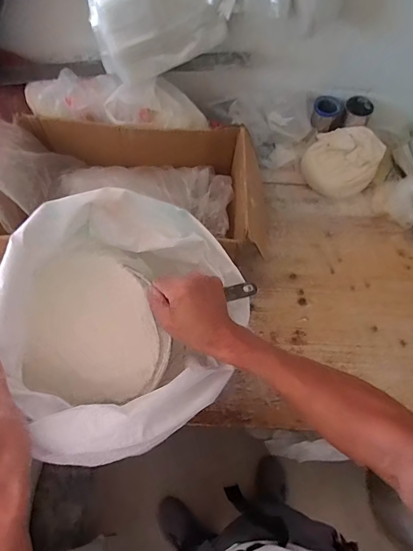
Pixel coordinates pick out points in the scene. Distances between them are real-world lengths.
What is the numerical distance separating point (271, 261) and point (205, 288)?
532mm

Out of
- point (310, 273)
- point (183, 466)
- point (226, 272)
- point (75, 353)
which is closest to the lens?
point (75, 353)

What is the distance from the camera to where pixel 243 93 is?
0.94 metres

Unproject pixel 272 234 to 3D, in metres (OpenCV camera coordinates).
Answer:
(0.175, -0.108, 1.003)

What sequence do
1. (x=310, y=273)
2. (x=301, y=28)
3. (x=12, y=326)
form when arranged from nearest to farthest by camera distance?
(x=12, y=326) < (x=301, y=28) < (x=310, y=273)

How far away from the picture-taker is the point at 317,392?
443 mm

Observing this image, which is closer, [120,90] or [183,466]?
[120,90]

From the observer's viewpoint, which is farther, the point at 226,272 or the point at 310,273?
the point at 310,273

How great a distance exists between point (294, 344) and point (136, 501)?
875 mm

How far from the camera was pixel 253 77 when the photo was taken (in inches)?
37.35

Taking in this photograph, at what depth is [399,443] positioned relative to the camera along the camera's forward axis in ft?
1.33

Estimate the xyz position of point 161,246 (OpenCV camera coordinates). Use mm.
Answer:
(-63, -40, 529)

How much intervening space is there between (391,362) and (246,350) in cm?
56.4

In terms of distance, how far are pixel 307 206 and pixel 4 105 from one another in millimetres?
802

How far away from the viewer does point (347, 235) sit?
99.1cm

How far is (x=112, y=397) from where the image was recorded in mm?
502

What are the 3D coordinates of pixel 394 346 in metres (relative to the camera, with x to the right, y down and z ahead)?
(0.440, 0.167, 0.890)

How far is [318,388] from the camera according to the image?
0.44 meters

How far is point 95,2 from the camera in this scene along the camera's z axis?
0.71 meters

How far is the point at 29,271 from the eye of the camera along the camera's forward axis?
0.41 meters

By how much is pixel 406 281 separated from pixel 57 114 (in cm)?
91.9

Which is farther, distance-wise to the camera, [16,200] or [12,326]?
[16,200]

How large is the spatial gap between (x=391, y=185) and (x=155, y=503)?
1253 mm
